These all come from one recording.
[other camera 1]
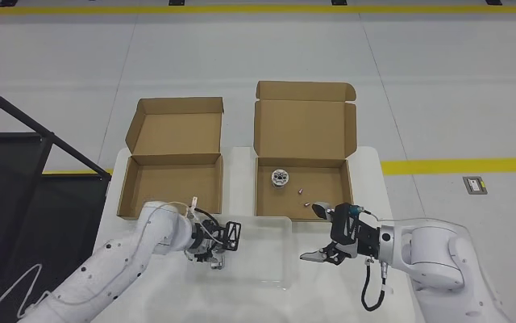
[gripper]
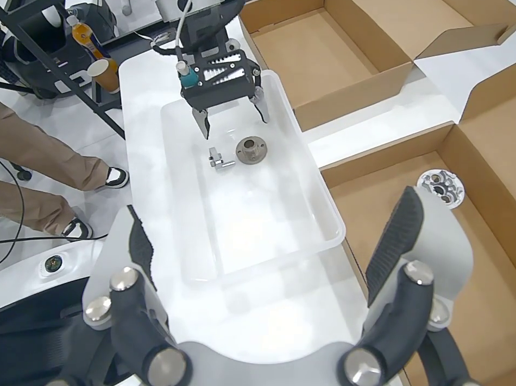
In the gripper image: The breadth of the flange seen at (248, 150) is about 0.054m.
